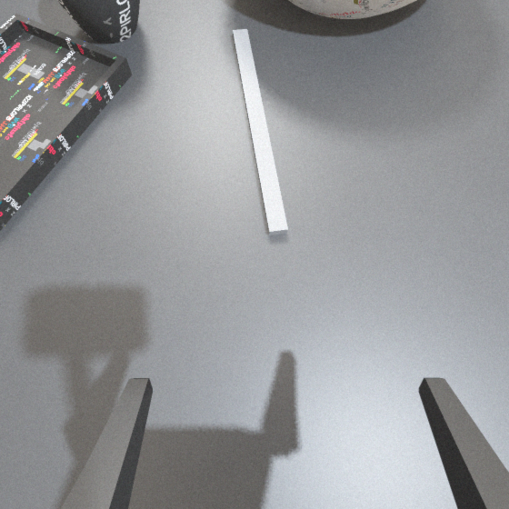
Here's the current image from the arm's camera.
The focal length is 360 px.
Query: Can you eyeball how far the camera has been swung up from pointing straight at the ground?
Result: 22°
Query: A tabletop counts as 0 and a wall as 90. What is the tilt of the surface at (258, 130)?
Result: 0°
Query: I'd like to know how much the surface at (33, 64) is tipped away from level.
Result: 0°
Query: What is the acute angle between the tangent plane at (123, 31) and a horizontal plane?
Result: 69°
